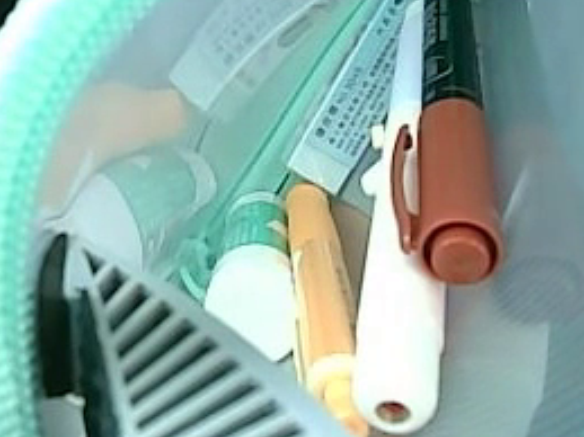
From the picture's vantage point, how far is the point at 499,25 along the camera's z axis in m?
0.25

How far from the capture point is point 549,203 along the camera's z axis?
0.25m

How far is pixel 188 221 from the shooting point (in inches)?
10.24

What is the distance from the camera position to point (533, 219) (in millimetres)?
251
